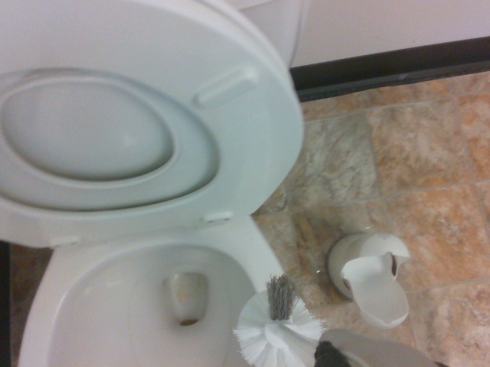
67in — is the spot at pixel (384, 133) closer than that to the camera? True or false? true
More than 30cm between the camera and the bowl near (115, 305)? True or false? true
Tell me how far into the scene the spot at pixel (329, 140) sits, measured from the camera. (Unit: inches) 39.3in
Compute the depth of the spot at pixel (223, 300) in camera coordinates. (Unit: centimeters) 77.7cm
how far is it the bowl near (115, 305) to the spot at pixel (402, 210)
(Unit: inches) 22.9in
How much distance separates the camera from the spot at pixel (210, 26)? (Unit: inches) 12.0in
